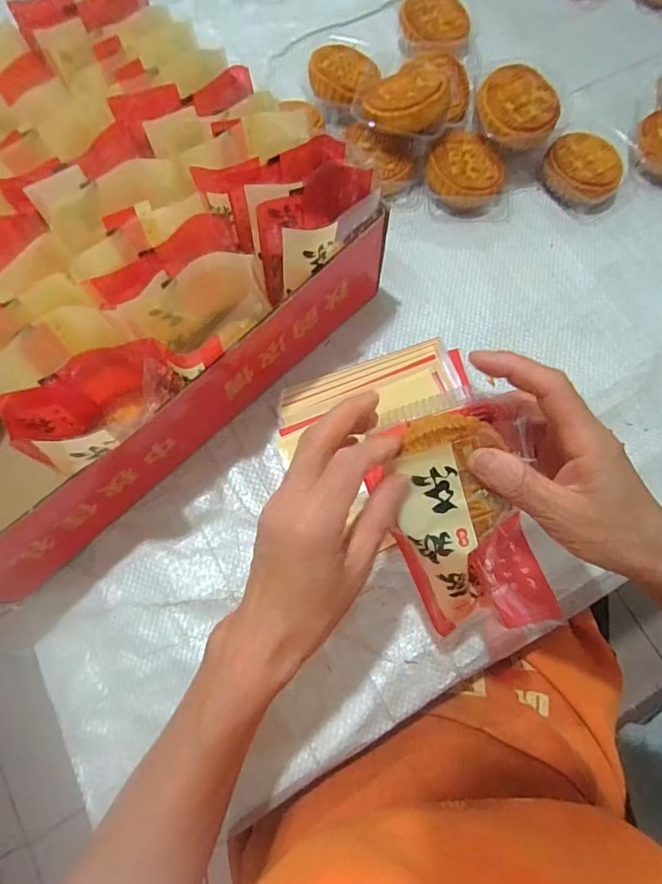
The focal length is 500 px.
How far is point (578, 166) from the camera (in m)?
0.470
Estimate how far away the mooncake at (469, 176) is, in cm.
47.8
